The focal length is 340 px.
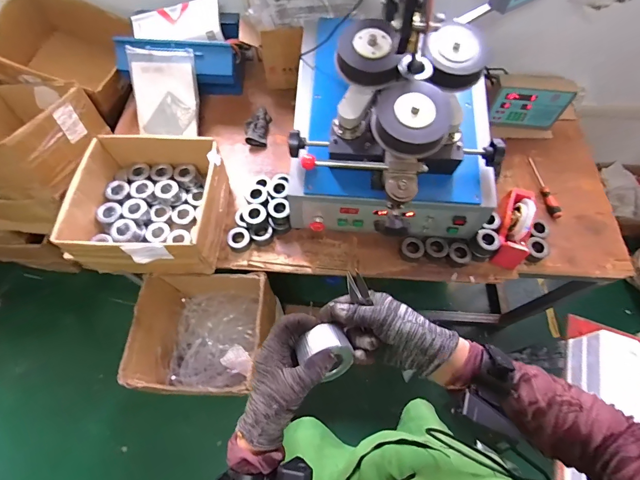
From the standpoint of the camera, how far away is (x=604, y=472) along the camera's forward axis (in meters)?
0.32

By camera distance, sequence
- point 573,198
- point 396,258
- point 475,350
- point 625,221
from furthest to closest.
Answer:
point 625,221 → point 573,198 → point 396,258 → point 475,350

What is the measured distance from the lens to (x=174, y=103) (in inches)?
40.34

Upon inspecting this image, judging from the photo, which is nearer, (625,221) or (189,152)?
(189,152)

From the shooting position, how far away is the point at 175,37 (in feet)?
3.42

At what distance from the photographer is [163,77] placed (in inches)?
39.66

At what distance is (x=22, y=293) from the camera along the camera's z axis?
1.55 metres

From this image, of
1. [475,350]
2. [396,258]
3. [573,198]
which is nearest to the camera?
[475,350]

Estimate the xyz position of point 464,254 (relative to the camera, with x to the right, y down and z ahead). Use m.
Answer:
(0.386, 0.040, 0.909)

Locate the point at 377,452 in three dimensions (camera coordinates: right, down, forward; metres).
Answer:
(0.081, 0.297, 0.474)

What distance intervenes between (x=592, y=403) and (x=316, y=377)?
287 mm

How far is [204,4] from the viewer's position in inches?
40.23

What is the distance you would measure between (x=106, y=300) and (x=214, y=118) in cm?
104.3

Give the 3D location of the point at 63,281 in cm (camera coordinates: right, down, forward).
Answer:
(-118.8, 19.4, 157.2)

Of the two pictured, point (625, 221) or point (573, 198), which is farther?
point (625, 221)

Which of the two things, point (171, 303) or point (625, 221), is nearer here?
point (171, 303)

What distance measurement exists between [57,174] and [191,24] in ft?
1.92

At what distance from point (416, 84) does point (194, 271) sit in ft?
2.16

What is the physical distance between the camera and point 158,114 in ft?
3.41

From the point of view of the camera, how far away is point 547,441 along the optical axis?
1.157ft

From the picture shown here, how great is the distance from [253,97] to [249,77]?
0.335 ft

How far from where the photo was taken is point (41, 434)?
140.3cm

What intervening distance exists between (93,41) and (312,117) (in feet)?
2.87
